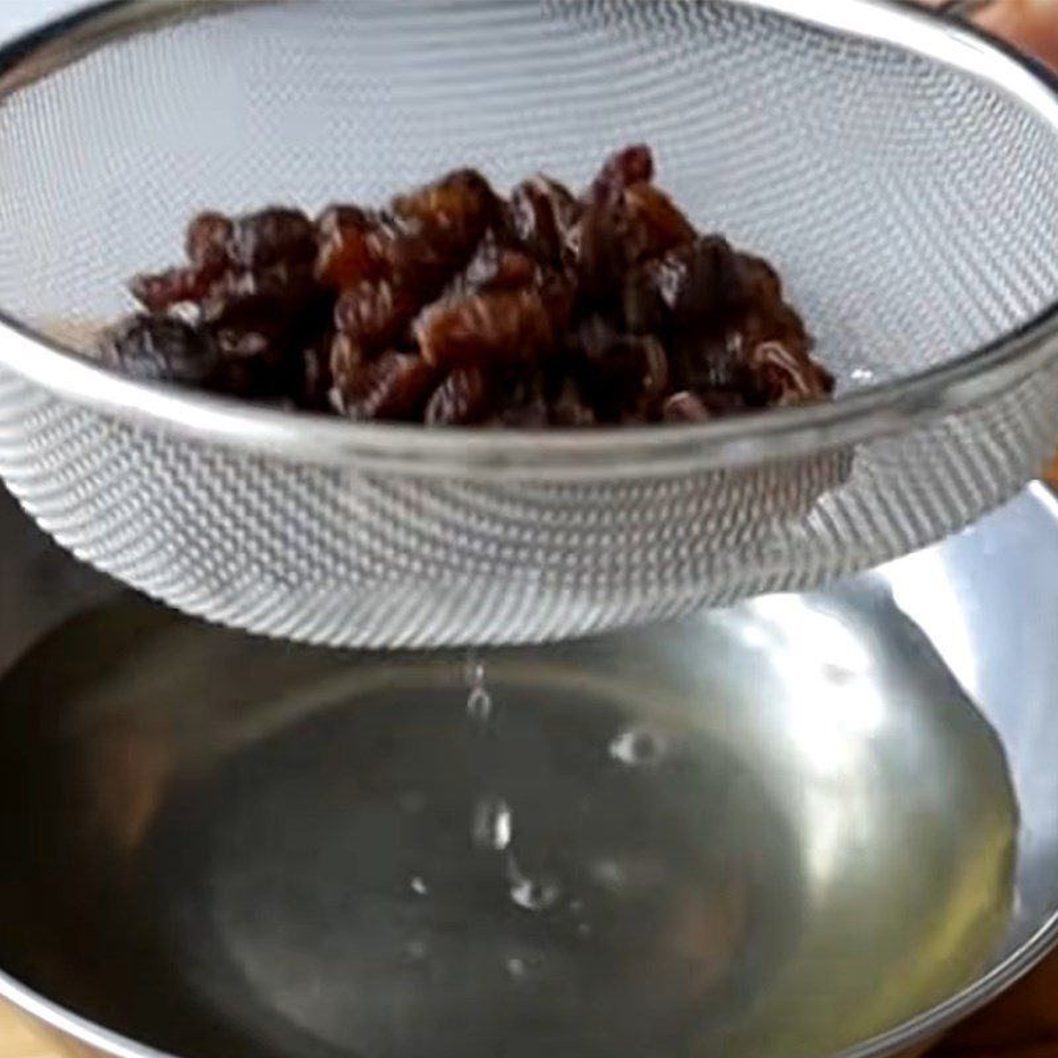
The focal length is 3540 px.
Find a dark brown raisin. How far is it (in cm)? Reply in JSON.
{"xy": [486, 331], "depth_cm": 39.5}
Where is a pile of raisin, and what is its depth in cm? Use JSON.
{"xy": [478, 311], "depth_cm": 39.7}
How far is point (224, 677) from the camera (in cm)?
44.8
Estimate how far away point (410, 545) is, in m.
0.386
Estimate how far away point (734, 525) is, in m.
0.390
